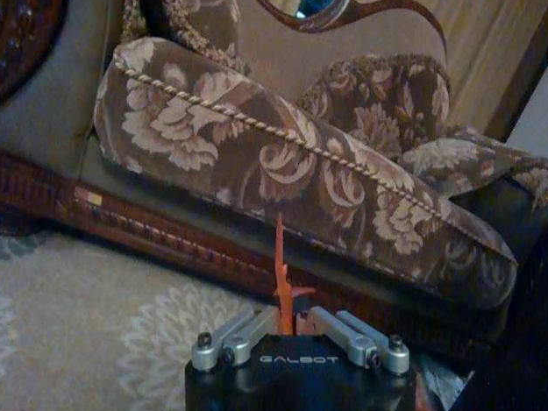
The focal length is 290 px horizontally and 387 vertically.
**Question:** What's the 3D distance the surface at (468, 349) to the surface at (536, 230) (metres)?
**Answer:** 0.402 m

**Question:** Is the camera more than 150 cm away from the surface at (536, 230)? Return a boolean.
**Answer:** false

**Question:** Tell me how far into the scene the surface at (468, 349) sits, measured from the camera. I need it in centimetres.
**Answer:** 108.6 cm

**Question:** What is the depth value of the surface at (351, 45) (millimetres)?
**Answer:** 1558 mm

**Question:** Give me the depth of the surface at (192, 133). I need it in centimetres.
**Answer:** 59.4 cm

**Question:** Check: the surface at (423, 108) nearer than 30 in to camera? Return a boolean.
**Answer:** false

